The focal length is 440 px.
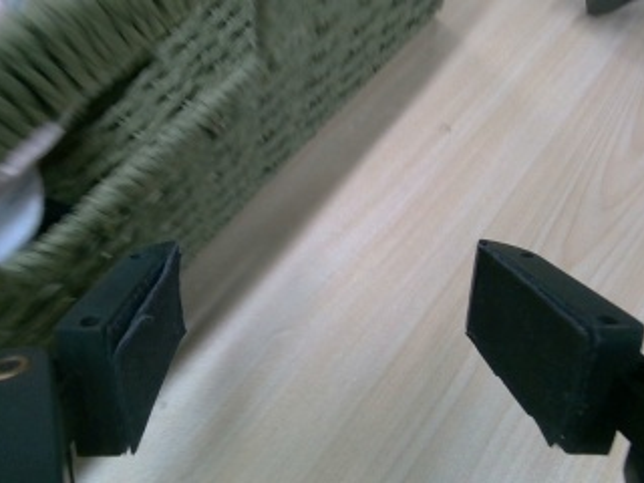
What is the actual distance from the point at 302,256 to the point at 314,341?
0.034 meters

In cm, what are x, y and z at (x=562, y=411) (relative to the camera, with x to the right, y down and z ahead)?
(3.9, 2.8, 7.5)

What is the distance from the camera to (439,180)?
0.670 ft

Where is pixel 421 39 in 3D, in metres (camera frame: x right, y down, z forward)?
(0.052, -0.106, 0.234)

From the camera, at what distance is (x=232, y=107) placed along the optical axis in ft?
0.395

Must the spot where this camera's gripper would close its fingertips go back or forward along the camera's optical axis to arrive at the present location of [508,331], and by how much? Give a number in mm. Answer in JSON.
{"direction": "back", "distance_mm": 23}

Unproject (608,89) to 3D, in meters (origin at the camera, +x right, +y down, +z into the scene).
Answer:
(0.151, -0.080, 0.243)

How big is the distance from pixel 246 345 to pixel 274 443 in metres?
0.036

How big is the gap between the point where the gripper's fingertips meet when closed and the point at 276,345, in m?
0.062

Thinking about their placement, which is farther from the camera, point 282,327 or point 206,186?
point 282,327

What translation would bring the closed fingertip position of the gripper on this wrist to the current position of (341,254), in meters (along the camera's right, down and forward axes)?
(0.008, -0.002, 0.068)

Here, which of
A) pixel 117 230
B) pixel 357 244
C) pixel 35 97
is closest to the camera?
pixel 35 97

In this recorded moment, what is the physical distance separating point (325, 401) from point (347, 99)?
5.22 inches

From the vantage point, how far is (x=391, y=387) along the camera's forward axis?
16.7 centimetres

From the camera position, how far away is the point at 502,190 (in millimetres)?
208

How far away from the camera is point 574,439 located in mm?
75

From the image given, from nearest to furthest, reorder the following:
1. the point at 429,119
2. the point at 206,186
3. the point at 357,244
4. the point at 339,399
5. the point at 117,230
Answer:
1. the point at 117,230
2. the point at 206,186
3. the point at 339,399
4. the point at 357,244
5. the point at 429,119

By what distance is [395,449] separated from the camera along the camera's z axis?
160 millimetres

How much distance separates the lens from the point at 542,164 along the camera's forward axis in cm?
21.8

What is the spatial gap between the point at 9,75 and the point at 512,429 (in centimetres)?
18.7

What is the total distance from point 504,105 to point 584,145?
4.4 cm

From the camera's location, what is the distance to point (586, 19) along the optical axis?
261mm

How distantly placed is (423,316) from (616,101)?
0.165 m

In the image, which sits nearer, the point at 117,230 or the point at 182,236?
the point at 117,230

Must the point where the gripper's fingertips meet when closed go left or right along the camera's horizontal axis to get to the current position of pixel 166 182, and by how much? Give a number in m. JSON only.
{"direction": "left", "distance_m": 0.041}

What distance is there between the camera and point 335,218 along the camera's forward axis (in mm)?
188

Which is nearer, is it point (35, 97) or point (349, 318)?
point (35, 97)
